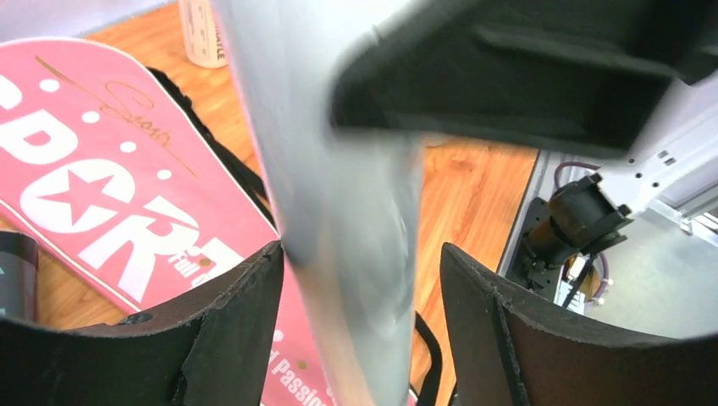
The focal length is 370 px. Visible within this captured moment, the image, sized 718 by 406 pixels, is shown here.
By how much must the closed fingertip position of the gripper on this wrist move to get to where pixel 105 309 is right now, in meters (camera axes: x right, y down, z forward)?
(-0.257, 0.085, 0.210)

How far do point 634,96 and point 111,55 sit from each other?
632mm

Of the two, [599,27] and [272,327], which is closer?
[599,27]

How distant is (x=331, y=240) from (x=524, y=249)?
0.488m

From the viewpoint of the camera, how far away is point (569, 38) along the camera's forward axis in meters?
0.080

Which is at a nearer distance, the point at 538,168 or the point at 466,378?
the point at 466,378

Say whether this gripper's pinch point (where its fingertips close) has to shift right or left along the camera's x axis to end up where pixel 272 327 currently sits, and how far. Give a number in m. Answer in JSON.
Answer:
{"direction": "left", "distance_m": 0.031}

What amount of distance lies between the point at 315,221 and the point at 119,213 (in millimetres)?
387

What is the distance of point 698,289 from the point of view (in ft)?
1.965

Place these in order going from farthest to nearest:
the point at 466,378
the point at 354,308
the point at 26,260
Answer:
the point at 26,260 > the point at 354,308 > the point at 466,378

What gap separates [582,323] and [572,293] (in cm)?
52.5

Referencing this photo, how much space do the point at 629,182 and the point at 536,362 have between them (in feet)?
1.429

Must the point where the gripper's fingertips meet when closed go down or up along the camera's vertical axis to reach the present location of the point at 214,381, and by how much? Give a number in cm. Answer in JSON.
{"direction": "down", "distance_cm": 2.0}

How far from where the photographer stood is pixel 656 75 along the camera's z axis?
83 millimetres

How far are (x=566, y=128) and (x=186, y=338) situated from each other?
0.098 meters

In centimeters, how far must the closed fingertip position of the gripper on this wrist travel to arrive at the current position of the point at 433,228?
39.0

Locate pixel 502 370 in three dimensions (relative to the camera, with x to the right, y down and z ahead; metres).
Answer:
(0.030, 0.036, 0.081)

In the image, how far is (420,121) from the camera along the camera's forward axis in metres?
0.083

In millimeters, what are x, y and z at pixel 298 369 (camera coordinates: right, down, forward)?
(-68, 164, 366)

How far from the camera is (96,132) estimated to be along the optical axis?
45.2cm

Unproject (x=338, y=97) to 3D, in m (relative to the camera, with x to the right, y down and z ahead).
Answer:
(-0.006, -0.024, 0.082)

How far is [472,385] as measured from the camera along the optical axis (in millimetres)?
103

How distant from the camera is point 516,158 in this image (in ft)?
2.182

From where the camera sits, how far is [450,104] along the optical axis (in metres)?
0.082

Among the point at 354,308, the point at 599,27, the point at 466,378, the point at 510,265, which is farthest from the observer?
the point at 510,265

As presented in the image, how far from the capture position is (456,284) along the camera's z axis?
0.393 feet
